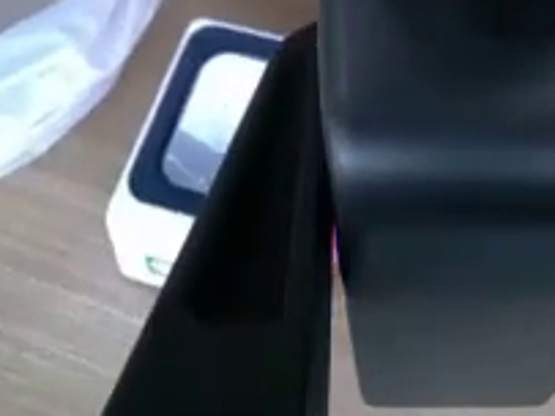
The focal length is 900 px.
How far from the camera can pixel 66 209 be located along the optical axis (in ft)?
1.529

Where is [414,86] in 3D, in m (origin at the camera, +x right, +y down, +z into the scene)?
(0.013, -0.011, 0.080)

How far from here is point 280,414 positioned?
0.075m

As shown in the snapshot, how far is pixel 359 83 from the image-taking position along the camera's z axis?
0.267 ft

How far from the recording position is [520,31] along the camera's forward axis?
78 mm

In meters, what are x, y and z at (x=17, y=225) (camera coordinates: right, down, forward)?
(-0.126, 0.007, 0.464)

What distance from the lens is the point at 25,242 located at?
1.509ft

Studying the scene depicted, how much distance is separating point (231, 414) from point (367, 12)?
0.037 metres

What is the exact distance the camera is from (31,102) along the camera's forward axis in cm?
41.2

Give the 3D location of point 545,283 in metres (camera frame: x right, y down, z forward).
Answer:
(0.030, 0.009, 0.100)

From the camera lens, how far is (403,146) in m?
0.081

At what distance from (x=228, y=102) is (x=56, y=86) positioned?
0.077 meters

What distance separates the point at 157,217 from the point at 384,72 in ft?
1.046

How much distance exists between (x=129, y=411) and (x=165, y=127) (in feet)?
1.105

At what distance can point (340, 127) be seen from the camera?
8.2cm

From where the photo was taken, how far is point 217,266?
9.0 cm
